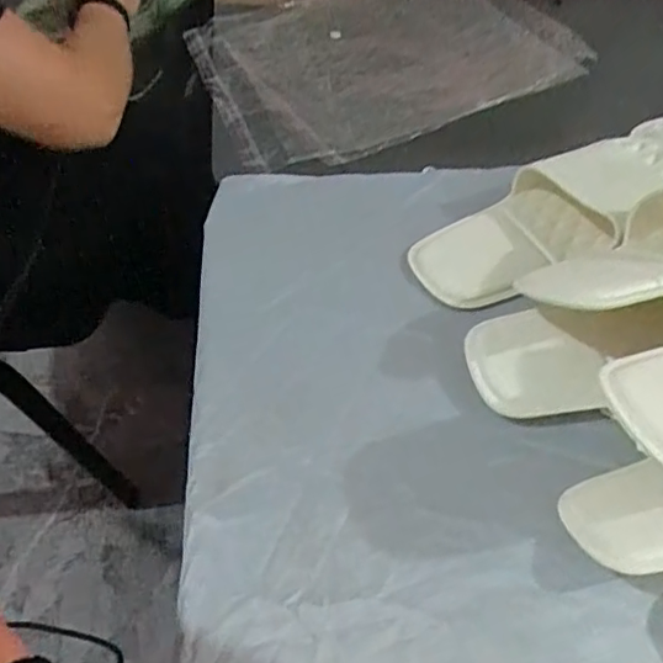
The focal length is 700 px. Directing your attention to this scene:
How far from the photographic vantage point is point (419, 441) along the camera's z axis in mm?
493

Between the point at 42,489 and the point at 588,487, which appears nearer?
the point at 588,487

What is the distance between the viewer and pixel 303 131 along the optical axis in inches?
28.34

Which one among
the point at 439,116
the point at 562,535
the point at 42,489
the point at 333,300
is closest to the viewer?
the point at 562,535

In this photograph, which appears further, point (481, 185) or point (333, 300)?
point (481, 185)

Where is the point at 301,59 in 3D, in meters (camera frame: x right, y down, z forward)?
(-0.036, -0.324, 0.802)

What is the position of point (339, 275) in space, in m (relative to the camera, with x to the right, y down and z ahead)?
(0.007, -0.049, 0.597)

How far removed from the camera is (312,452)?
48.8 centimetres

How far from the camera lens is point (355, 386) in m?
0.525

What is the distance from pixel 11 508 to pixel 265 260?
76.3 cm

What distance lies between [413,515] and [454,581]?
4.5cm

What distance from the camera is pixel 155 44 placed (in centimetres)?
100.4

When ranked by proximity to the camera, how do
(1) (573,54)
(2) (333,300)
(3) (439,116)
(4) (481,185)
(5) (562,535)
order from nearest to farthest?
(5) (562,535), (2) (333,300), (4) (481,185), (3) (439,116), (1) (573,54)

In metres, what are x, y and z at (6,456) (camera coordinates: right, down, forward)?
(-0.551, 0.211, 1.176)

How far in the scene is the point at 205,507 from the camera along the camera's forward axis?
1.515ft

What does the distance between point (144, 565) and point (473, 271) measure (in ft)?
2.515

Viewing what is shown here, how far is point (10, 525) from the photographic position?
109.5 cm

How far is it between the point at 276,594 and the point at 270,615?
0.012m

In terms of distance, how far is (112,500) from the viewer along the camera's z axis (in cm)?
114.7

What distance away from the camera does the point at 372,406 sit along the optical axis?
0.515 metres

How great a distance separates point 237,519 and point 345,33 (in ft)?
2.123

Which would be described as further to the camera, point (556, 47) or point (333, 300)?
point (556, 47)

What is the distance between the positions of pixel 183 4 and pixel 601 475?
857 mm
